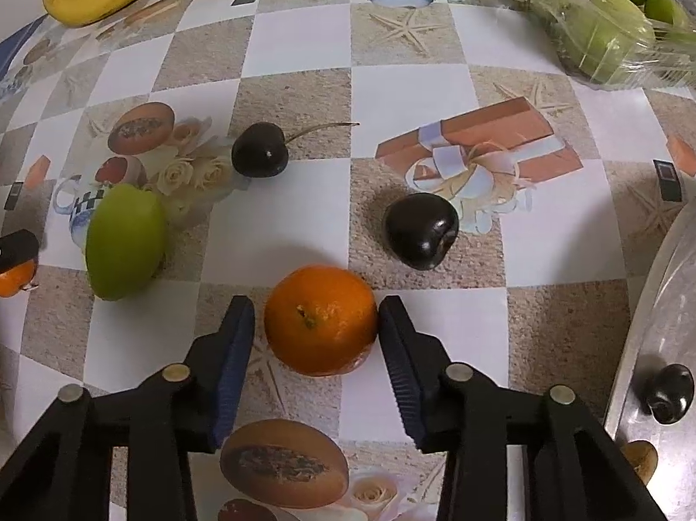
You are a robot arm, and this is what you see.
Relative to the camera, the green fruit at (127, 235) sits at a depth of 13.8 cm.
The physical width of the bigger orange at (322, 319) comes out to 3.8 cm.
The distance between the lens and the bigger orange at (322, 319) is 10.7 cm.
